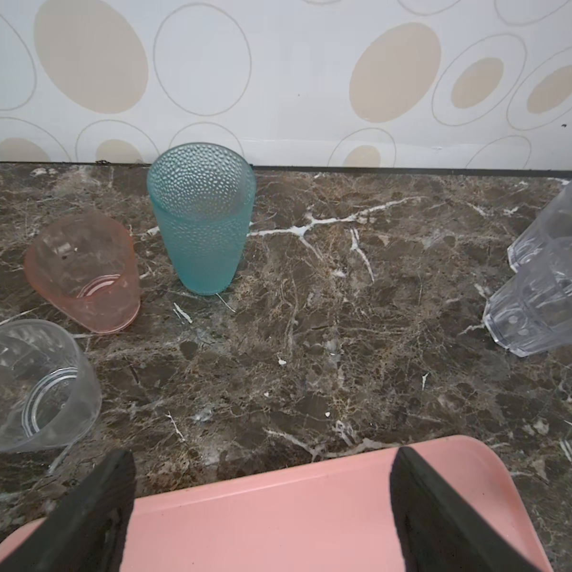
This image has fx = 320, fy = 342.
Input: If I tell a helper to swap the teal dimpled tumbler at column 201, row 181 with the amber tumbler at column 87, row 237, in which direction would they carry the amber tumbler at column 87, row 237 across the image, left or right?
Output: Right
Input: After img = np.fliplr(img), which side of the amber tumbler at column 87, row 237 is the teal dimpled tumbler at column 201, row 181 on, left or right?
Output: Left
